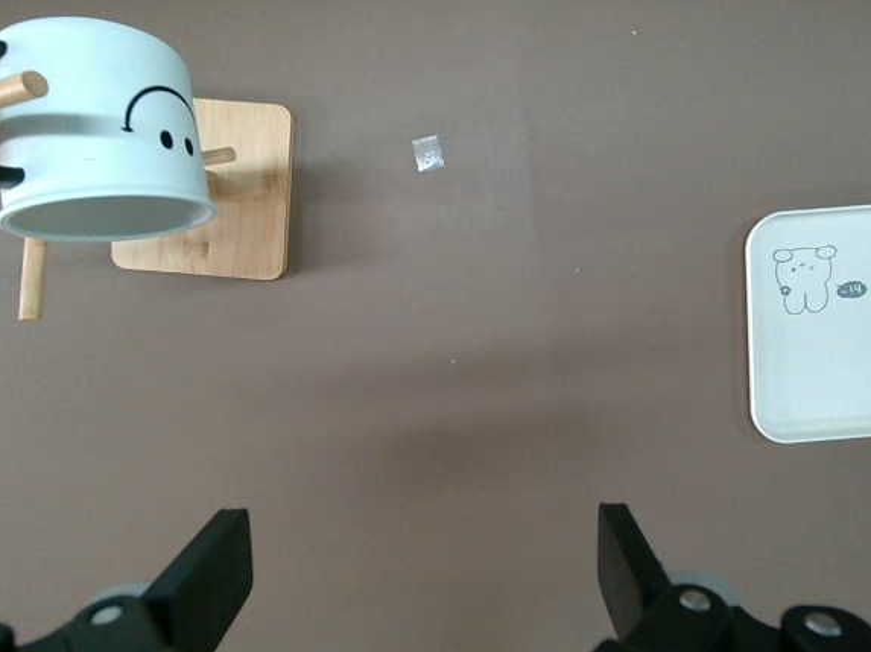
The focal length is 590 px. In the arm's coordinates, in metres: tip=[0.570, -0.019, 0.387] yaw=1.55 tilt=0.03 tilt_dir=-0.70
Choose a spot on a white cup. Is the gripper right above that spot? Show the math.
White cup: at (107, 152)
Going straight down, the gripper lands at: (462, 316)
Error right in the picture ≈ -0.150 m
Error up in the picture ≈ 0.118 m
Picture right, in the arm's axes = (cos(yaw), sin(yaw)) = (cos(1.55), sin(1.55)) = (0.021, 1.000)
Picture up, in the arm's axes = (-sin(yaw), cos(yaw)) = (-1.000, 0.021)
Move = error right * picture right + error up * picture up = -0.150 * (0.021, 1.000) + 0.118 * (-1.000, 0.021) = (-0.121, -0.148) m
New position = tip + move = (0.570, -0.019) + (-0.121, -0.148) = (0.449, -0.167) m
Length of the move = sqrt((-0.121)^2 + (-0.148)^2) = 0.191 m
Lined up (within 0.02 m)? 0.191 >= 0.02, so no
